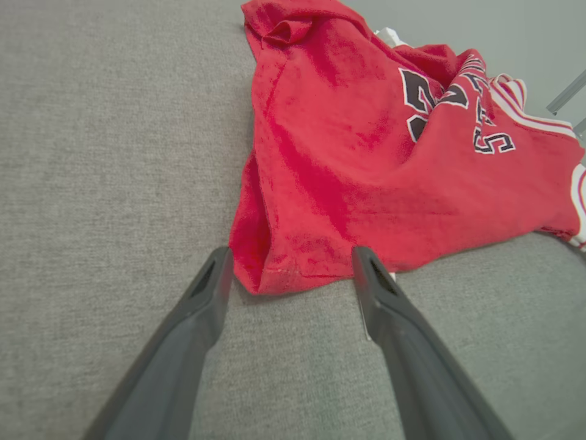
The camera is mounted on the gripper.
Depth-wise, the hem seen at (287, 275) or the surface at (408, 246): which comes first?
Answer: hem seen at (287, 275)
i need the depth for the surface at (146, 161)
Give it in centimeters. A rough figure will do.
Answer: 15
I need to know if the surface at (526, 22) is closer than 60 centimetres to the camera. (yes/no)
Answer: no
